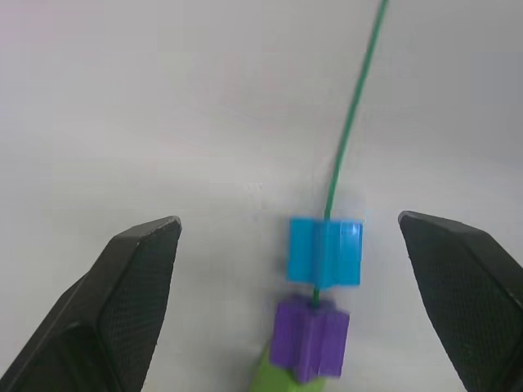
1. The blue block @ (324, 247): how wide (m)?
approximately 0.029 metres
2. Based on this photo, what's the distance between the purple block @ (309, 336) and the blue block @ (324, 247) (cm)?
approximately 3.6 centimetres
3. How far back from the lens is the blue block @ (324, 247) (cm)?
approximately 12.9 centimetres
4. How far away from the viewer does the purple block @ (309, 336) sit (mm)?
approximately 126 millimetres
